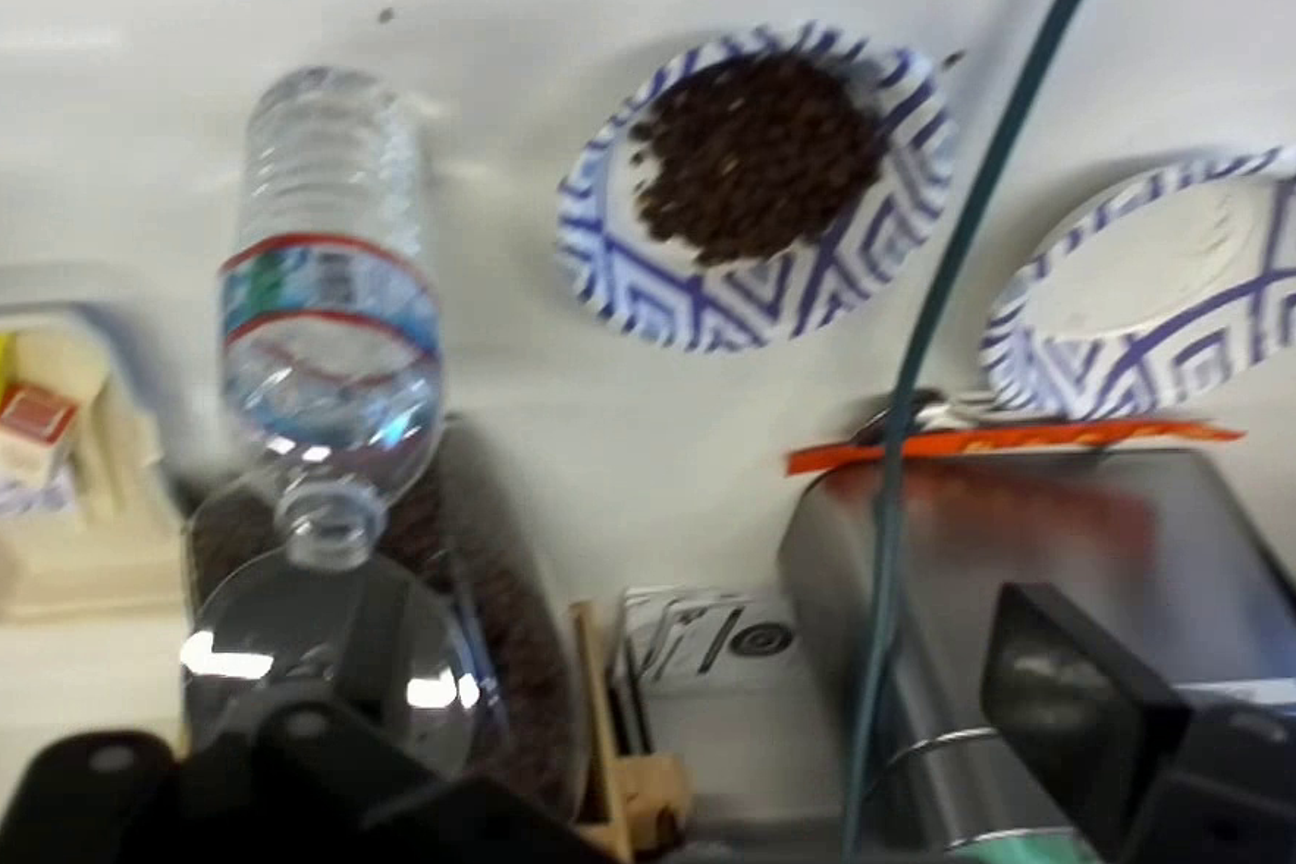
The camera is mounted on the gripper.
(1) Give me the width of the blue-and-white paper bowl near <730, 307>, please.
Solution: 14.6 centimeters
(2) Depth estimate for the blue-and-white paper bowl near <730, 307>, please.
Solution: 45.7 centimeters
